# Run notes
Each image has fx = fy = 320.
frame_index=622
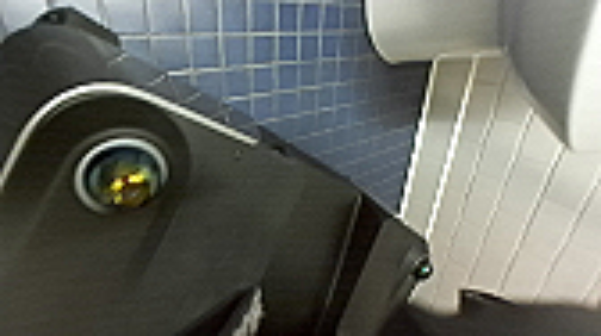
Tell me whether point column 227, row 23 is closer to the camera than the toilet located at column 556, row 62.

no

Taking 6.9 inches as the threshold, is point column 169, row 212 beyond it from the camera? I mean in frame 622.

yes

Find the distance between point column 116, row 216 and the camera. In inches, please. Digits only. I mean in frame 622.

8.6

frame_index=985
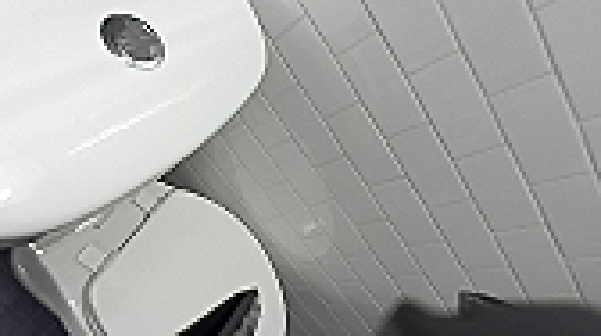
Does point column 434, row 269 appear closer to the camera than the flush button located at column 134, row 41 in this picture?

no

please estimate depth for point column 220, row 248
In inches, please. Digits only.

28.4

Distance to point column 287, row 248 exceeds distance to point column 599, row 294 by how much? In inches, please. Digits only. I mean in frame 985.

11.9

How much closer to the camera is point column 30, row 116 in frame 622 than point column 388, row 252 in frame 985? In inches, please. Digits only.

19.2

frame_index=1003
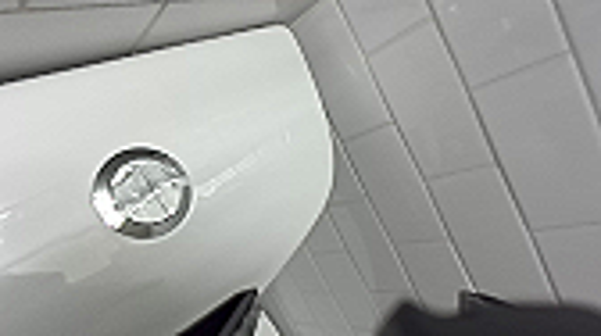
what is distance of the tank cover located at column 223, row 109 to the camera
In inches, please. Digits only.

10.4

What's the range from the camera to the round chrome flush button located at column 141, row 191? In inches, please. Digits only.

8.2

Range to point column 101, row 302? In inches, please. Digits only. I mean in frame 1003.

7.1

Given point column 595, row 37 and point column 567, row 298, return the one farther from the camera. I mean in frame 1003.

point column 567, row 298

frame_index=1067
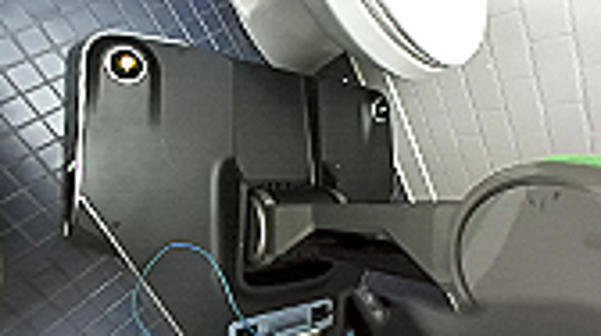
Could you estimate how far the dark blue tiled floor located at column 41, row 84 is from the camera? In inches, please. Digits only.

25.0

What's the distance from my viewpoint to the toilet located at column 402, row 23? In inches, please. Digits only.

20.6

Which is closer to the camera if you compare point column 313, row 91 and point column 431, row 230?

point column 431, row 230

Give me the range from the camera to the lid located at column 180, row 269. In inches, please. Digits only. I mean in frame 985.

25.3

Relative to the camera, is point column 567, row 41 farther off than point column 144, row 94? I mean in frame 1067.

yes

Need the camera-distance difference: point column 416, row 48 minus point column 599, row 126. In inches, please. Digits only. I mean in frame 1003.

2.2

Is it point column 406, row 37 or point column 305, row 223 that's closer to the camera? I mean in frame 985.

point column 406, row 37

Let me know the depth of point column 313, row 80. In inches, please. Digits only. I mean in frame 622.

25.2

